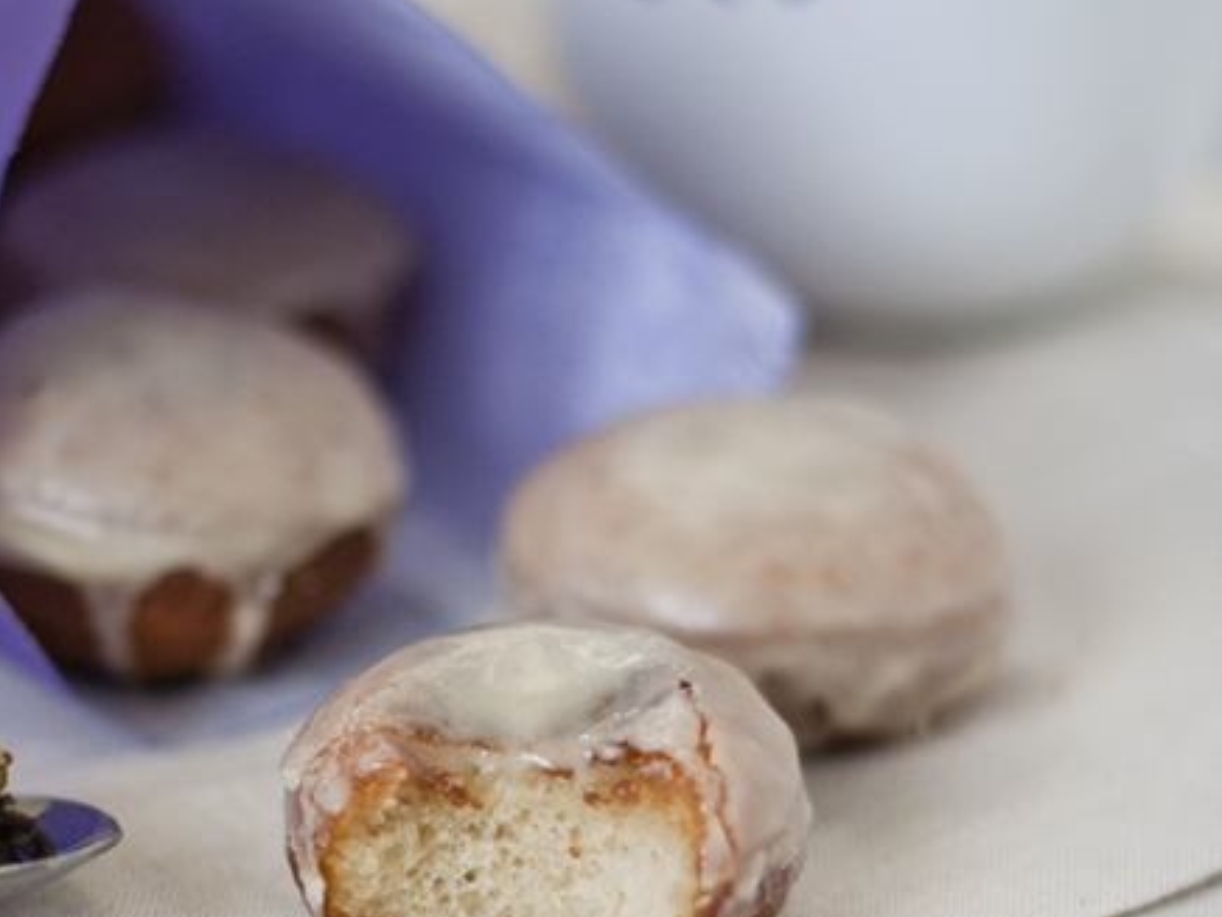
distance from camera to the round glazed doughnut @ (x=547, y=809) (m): 0.325
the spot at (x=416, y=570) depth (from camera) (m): 0.451
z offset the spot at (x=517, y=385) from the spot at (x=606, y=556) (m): 0.099
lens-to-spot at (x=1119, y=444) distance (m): 0.475
